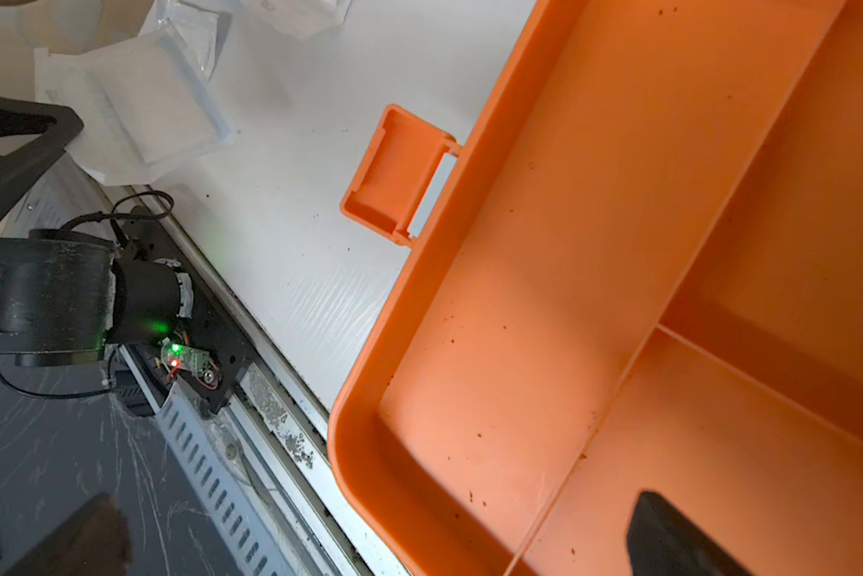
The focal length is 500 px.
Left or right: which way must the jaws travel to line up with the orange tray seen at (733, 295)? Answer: right
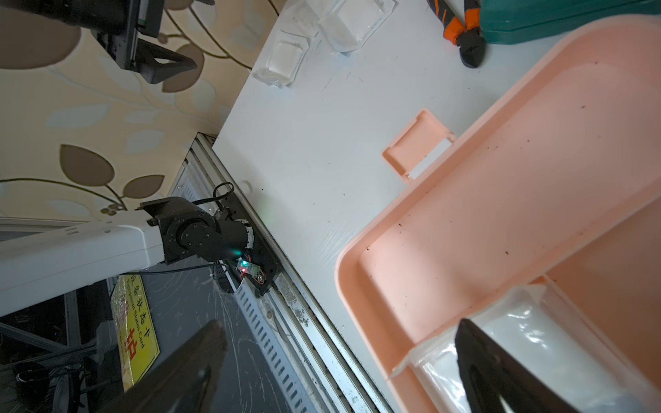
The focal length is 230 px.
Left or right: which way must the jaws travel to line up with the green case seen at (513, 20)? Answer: right
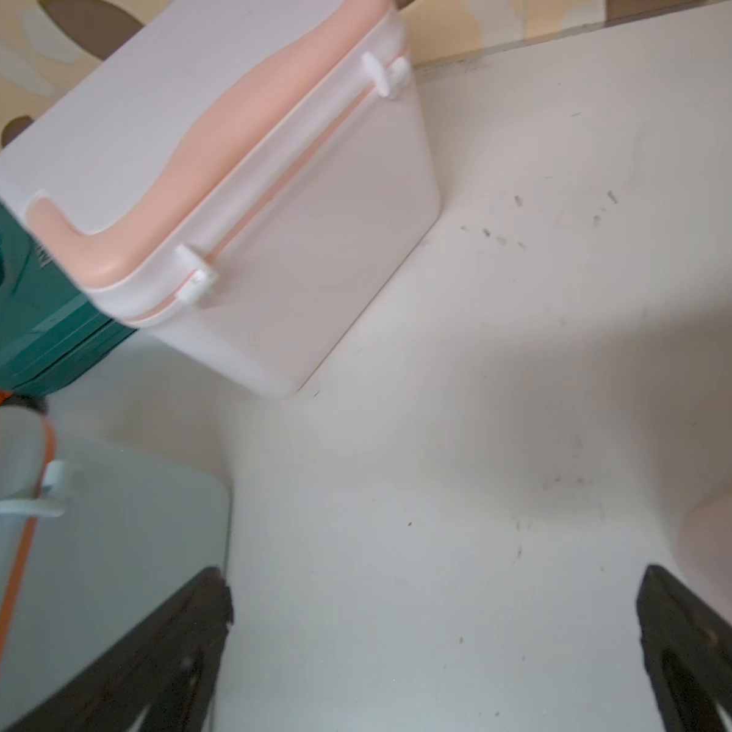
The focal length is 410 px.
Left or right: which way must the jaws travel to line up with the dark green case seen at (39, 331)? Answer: left
